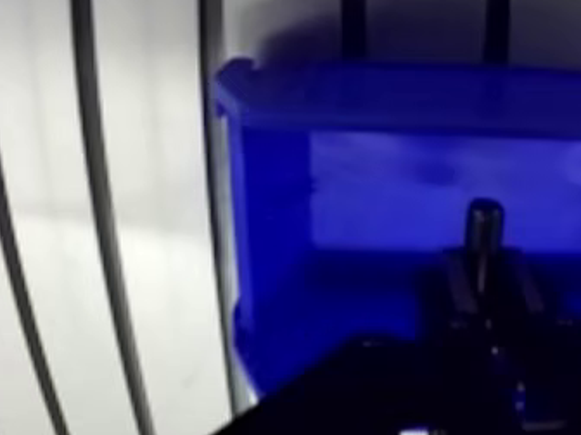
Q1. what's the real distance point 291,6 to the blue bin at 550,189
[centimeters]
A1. 11.7

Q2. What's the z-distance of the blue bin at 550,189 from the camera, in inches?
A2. 9.3

